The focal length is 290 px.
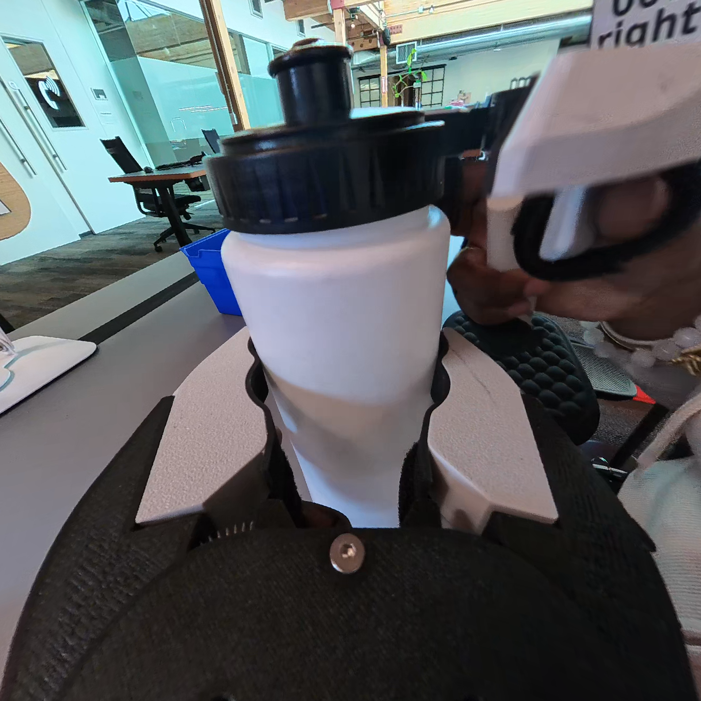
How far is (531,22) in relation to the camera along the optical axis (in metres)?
4.94

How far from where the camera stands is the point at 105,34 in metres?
3.86

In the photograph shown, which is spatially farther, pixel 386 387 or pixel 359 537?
pixel 386 387

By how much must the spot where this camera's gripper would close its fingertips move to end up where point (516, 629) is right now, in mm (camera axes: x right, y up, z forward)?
(24, -49, -102)

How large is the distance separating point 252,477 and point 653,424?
38.85 inches

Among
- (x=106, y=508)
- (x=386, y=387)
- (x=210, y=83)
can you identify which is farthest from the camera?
(x=210, y=83)

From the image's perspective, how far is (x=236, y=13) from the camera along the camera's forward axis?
4.90 meters

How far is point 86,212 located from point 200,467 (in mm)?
5602

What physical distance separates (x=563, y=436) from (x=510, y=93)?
13.3 centimetres

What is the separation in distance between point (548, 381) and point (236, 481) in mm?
270

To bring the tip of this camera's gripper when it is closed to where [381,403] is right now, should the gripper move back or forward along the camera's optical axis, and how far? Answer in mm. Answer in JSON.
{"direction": "back", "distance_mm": 47}

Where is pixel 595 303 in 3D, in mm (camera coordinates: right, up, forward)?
(130, 25, 157)

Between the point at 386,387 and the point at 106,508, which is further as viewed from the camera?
the point at 386,387

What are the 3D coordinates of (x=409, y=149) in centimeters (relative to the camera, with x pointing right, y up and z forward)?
(1.3, 4.3, 6.3)

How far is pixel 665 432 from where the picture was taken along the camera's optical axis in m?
0.18

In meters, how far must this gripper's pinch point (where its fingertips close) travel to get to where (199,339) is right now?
0.32

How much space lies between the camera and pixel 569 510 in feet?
0.19

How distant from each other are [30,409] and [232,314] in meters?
0.24

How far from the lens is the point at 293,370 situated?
0.09 metres

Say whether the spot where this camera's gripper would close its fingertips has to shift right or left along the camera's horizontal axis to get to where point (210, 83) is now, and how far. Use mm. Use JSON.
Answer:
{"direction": "left", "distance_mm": 2255}

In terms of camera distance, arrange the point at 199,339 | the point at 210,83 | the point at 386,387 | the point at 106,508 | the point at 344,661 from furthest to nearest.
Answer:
the point at 210,83 > the point at 199,339 > the point at 386,387 > the point at 106,508 > the point at 344,661

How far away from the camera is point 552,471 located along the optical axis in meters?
0.07

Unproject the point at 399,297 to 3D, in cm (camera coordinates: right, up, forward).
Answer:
(1.3, 1.4, 7.7)

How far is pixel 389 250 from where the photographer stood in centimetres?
6.9

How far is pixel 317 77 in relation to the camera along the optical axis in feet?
0.22

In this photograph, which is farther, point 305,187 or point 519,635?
point 305,187

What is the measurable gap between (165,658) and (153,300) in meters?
0.58
